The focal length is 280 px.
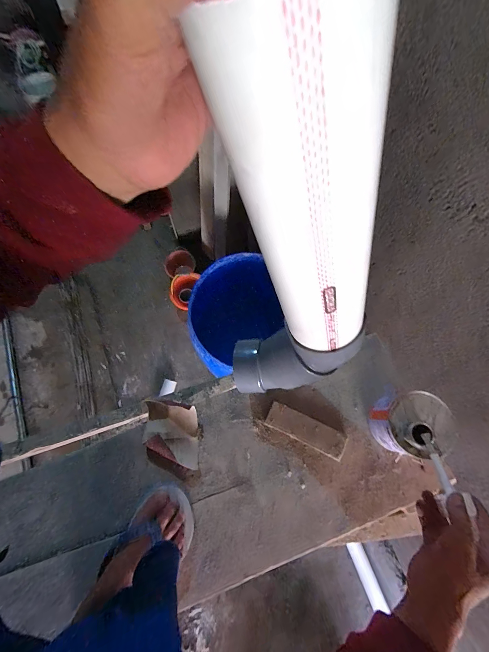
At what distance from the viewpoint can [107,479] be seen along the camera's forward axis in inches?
20.23

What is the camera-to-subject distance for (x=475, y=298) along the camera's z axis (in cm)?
65.4

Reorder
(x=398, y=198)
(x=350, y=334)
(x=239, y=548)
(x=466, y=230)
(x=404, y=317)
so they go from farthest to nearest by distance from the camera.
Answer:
(x=404, y=317), (x=398, y=198), (x=466, y=230), (x=239, y=548), (x=350, y=334)

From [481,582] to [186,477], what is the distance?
40.8 centimetres

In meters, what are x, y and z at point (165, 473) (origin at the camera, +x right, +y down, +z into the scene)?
(-0.140, 0.262, 0.506)

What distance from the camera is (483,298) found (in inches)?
24.93

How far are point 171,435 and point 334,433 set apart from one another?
0.982ft

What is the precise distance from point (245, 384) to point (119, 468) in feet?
0.904

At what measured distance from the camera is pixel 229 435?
0.530m

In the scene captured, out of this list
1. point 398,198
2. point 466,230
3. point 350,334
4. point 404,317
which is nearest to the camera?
point 350,334

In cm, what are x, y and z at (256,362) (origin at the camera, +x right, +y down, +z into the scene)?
(2.1, 6.3, 49.2)

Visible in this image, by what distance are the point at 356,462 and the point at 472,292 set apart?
1.579 feet

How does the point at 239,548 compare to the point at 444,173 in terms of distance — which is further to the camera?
the point at 444,173

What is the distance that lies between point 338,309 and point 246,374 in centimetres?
28.1

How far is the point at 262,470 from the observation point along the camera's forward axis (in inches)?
20.18

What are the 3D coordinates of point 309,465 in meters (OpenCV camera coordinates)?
(0.117, 0.249, 0.509)

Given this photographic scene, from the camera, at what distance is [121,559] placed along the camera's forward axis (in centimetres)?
42.1

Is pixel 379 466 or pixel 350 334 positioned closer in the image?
pixel 350 334

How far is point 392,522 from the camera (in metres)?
0.547

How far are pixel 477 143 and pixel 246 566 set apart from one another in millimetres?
878

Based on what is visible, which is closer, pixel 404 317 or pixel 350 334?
pixel 350 334

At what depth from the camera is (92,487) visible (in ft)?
1.681

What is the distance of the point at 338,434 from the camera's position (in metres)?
0.522
